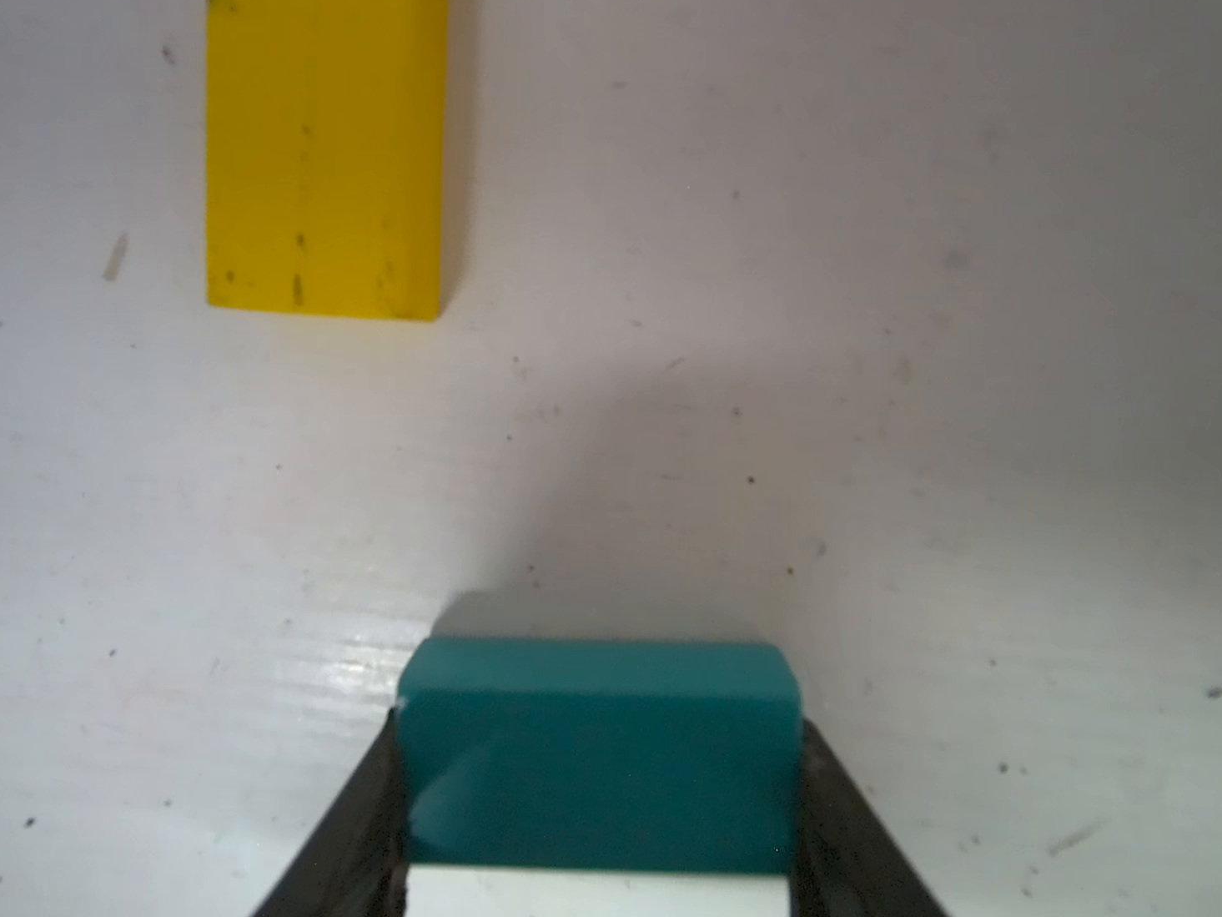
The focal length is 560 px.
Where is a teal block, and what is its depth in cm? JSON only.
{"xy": [580, 754], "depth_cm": 8.1}
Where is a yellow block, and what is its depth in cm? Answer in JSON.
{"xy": [325, 10], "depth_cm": 7.2}
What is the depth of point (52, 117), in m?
0.085
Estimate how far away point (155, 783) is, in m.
0.098
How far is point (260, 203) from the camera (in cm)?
7.4
